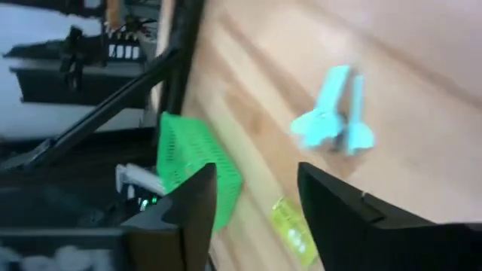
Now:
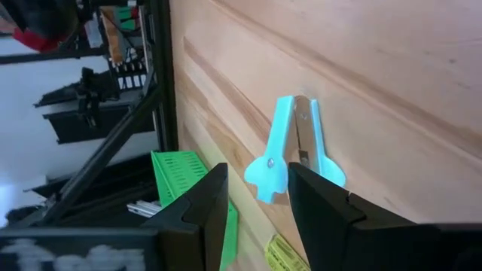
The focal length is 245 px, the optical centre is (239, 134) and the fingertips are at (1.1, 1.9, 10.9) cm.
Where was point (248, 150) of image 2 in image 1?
[273, 118]
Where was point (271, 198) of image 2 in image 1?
[320, 143]
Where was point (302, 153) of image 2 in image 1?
[344, 115]
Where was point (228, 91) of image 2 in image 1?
[264, 64]
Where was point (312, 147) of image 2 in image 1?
[349, 114]
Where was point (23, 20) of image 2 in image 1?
out of view
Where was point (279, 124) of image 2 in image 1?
[332, 87]
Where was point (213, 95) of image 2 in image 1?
[243, 67]
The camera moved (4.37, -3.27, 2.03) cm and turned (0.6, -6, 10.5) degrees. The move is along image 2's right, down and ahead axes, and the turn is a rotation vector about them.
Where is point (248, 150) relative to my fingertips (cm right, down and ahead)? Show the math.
Same point in image 1: (273, 118)
Lens distortion: small
Without the rotation = (273, 118) rotated by (-0.6, 6, -10.5) degrees = (296, 112)
Shift in x = 296 - 248 = 48 px
Pixels from centre = 296 - 239 = 57 px
Depth = (focal length * move right - pixels from centre * move ahead) / shift = (245 * 4.37 - 57 * 2.03) / 48 = (1070.65 - 115.71) / 48 = 954.94 / 48 = 19.9 cm
Right of the camera = (x - centre x) * depth / focal length = (248 - 239) * 19.9 / 245 = 0.7 cm
Down from the camera = (y - centre y) * depth / focal length = (150 - 134) * 19.9 / 245 = 1.3 cm
From the fingertips = (right, down, depth) - fingertips = (0.7, 1.3, 19.9) - (1.1, 1.9, 10.9) = (-0.4, -0.6, 9.0) cm
Between the fingers? no
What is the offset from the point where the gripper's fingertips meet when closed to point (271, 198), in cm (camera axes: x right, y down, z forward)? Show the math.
Same point in image 1: (320, 143)
Lens distortion: small
Without the rotation = (320, 143) rotated by (-0.6, 6, -10.5) degrees = (350, 128)
Shift in x = 350 - 271 = 79 px
Pixels from centre = 350 - 239 = 111 px
Depth = (focal length * move right - pixels from centre * move ahead) / shift = (245 * 4.37 - 111 * 2.03) / 79 = (1070.65 - 225.33) / 79 = 845.32 / 79 = 10.7 cm
Right of the camera = (x - centre x) * depth / focal length = (271 - 239) * 10.7 / 245 = 1.4 cm
Down from the camera = (y - centre y) * depth / focal length = (198 - 134) * 10.7 / 245 = 2.8 cm
From the fingertips = (right, down, depth) - fingertips = (1.4, 2.8, 10.7) - (1.1, 1.9, 10.9) = (0.3, 0.9, -0.2) cm
Between the fingers? yes
